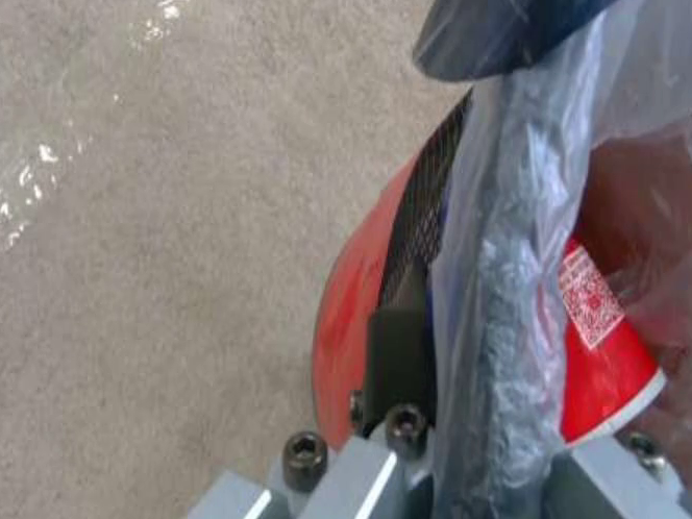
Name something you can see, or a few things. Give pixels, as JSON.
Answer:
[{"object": "carton", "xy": [601, 336]}]

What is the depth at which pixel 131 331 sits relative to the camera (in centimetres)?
37.8

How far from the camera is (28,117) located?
0.392m

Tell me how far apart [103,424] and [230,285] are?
114 millimetres

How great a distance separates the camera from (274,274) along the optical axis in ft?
1.371

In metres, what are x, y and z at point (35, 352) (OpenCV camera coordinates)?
(-0.209, 0.048, 0.358)

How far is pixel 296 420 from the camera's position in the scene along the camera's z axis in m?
0.397

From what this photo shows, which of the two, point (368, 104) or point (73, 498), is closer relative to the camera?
point (73, 498)

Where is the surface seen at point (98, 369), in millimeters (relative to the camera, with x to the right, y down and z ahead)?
(-172, 58, 366)

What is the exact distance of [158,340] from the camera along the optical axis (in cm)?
38.1

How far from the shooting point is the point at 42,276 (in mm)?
370

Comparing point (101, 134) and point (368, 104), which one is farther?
point (368, 104)

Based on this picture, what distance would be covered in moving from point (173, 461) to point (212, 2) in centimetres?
28.8

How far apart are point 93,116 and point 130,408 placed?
0.554ft

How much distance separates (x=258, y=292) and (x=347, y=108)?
6.08 inches

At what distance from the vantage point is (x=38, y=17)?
411 millimetres

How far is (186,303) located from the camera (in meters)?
0.393

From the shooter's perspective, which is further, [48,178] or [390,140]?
[390,140]
